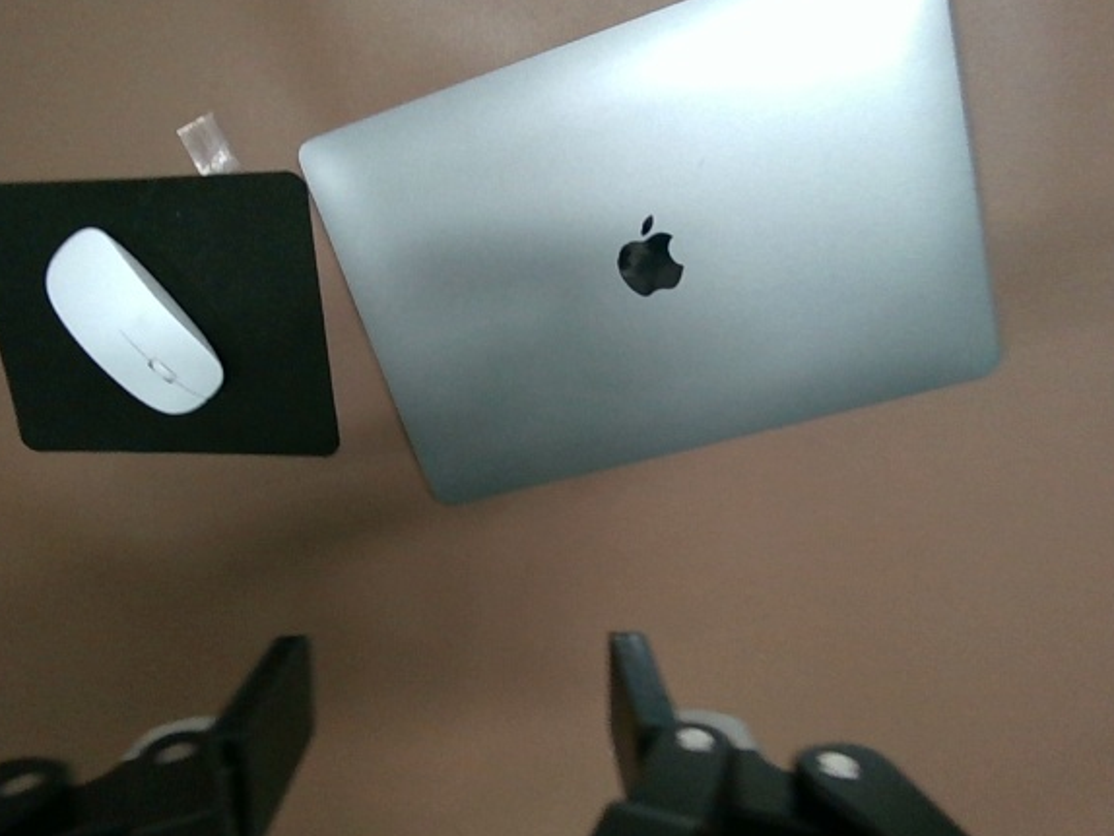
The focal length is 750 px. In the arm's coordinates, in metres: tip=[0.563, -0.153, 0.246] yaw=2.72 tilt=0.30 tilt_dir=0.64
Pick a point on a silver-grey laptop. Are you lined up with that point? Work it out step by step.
Silver-grey laptop: at (689, 229)
Where the gripper would land: (558, 342)
Gap right in the picture ≈ 0.064 m
Gap up in the picture ≈ 0.058 m
Picture right, in the arm's axes = (cos(yaw), sin(yaw)) = (cos(2.72), sin(2.72)) = (-0.912, 0.409)
Picture up, in the arm's axes = (-sin(yaw), cos(yaw)) = (-0.409, -0.912)
Move = gap right × picture right + gap up × picture up = 0.064 × (-0.912, 0.409) + 0.058 × (-0.409, -0.912) = (-0.082, -0.027) m
Goal = tip + move = (0.563, -0.153) + (-0.082, -0.027) = (0.481, -0.180) m
Length of the move = √((-0.082)² + (-0.027)²) = 0.086 m
Lined up (within 0.02 m)? 0.086 ≥ 0.02, so no
